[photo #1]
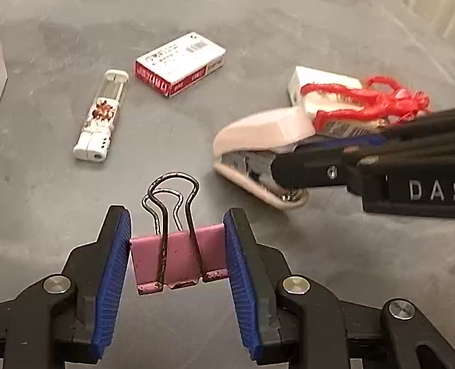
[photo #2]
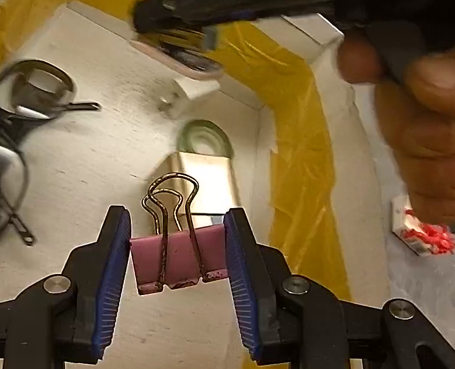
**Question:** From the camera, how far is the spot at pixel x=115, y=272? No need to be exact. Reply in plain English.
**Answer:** Along the camera's viewing axis, the spot at pixel x=115, y=272 is 4 inches out.

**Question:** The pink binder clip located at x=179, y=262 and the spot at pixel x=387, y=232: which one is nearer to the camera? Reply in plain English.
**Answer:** Of the pink binder clip located at x=179, y=262 and the spot at pixel x=387, y=232, nearest the camera position is the pink binder clip located at x=179, y=262.

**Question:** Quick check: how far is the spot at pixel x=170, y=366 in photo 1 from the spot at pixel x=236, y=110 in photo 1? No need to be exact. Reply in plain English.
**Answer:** A straight line from the spot at pixel x=170, y=366 in photo 1 to the spot at pixel x=236, y=110 in photo 1 would be 7 inches long.

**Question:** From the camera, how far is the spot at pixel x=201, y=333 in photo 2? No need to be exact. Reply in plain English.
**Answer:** In camera coordinates, the spot at pixel x=201, y=333 in photo 2 has a depth of 9 inches.

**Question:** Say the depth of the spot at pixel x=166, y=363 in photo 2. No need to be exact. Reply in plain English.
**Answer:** The distance from the camera to the spot at pixel x=166, y=363 in photo 2 is 8 inches.

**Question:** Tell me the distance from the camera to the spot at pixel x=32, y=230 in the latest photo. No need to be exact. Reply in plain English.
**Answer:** The scene depth at the spot at pixel x=32, y=230 in the latest photo is 7 inches.

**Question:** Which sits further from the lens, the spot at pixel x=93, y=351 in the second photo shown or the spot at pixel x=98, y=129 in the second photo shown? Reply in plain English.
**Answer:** Of the spot at pixel x=98, y=129 in the second photo shown and the spot at pixel x=93, y=351 in the second photo shown, the more distant from the viewpoint is the spot at pixel x=98, y=129 in the second photo shown.

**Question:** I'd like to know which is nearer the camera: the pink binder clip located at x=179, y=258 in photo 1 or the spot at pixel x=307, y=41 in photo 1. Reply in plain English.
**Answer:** Of the pink binder clip located at x=179, y=258 in photo 1 and the spot at pixel x=307, y=41 in photo 1, nearest the camera position is the pink binder clip located at x=179, y=258 in photo 1.

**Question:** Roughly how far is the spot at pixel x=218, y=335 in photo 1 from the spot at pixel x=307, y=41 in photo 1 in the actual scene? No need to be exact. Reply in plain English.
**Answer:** In the real scene, the spot at pixel x=218, y=335 in photo 1 and the spot at pixel x=307, y=41 in photo 1 are separated by 12 inches, point to point.

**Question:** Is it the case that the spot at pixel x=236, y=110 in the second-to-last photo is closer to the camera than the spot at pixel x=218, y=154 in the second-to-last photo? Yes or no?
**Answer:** no

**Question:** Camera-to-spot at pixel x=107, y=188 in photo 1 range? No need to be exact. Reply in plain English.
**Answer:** The camera sees the spot at pixel x=107, y=188 in photo 1 at a depth of 8 inches.

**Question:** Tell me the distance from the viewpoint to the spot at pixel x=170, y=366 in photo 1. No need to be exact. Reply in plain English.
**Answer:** The distance between the lens and the spot at pixel x=170, y=366 in photo 1 is 6 inches.

